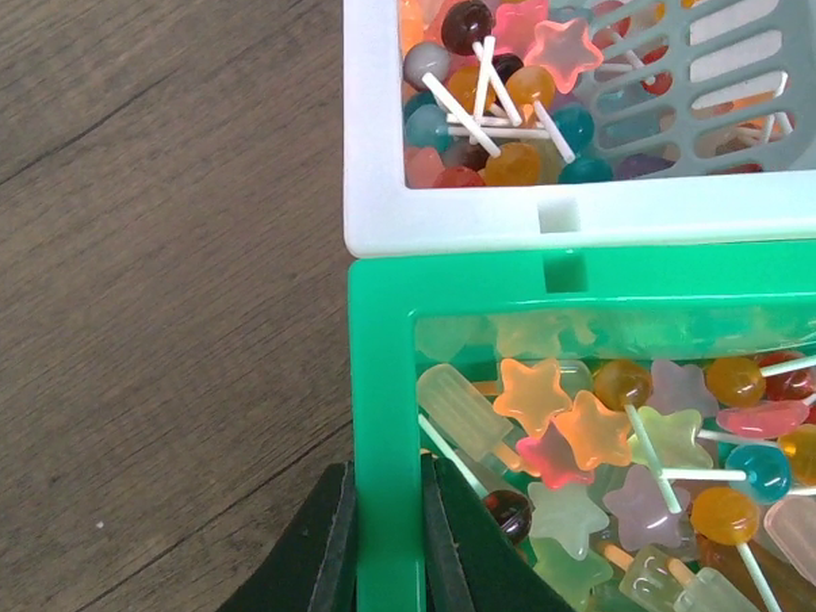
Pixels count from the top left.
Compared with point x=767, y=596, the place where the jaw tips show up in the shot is higher.
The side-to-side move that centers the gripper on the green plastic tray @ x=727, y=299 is 5.3 centimeters to the right.
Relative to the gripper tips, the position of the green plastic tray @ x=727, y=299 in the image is higher.
